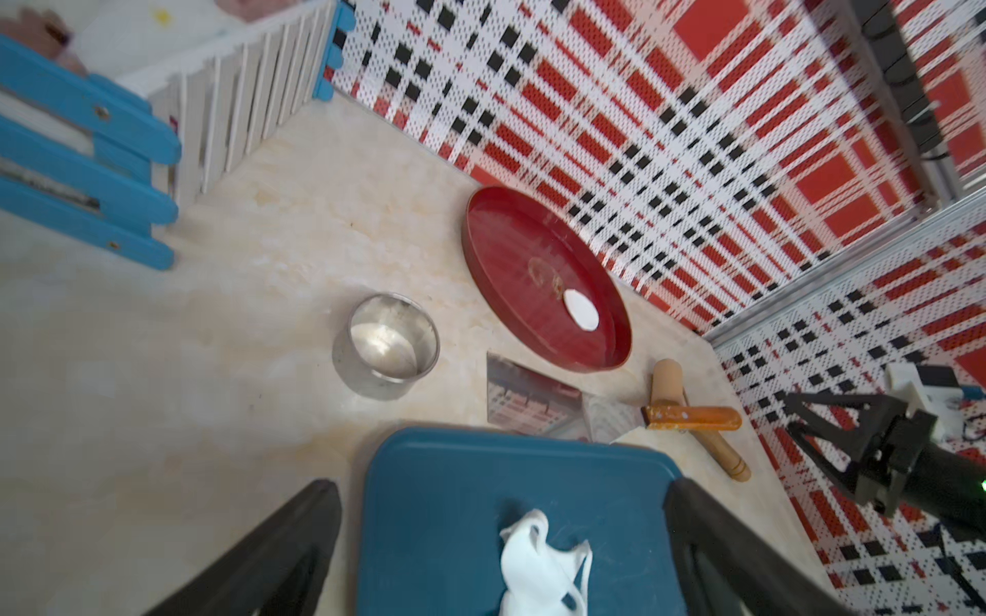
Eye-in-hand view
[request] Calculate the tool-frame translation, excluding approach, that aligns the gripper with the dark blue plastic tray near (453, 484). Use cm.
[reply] Left 3.1 cm, down 12.9 cm.
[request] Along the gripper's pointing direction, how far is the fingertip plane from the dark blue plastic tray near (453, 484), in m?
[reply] 0.102 m.
